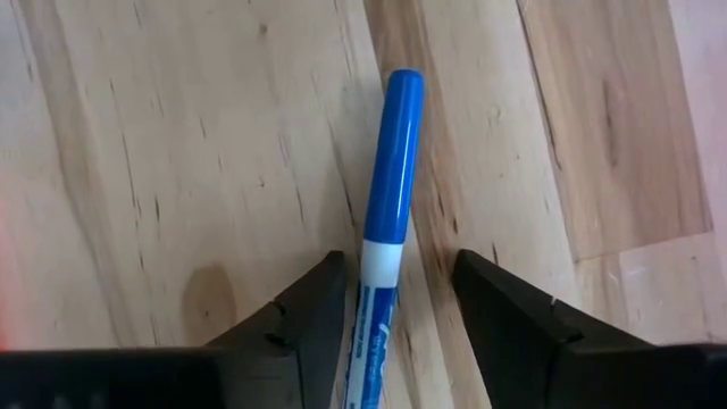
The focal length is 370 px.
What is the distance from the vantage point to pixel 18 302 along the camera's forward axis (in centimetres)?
11.0

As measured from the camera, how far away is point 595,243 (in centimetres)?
11.0

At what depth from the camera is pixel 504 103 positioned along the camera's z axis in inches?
4.21

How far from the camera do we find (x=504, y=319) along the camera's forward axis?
0.076m

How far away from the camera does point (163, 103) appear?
10.5cm

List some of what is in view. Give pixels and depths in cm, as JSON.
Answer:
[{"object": "blue marker", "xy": [387, 170], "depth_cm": 9.5}]

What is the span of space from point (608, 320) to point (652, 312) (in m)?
0.014

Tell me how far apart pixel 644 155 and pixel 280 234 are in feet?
0.363

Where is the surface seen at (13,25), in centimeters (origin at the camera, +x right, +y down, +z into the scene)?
(-10.0, -5.0, 10.3)

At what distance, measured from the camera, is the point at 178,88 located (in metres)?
0.105

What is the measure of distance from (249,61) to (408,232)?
6.7cm

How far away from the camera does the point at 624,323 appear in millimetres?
113

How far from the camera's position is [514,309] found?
73 millimetres

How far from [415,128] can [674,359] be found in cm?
7.0

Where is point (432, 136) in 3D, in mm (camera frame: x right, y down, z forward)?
(18, -19, 108)
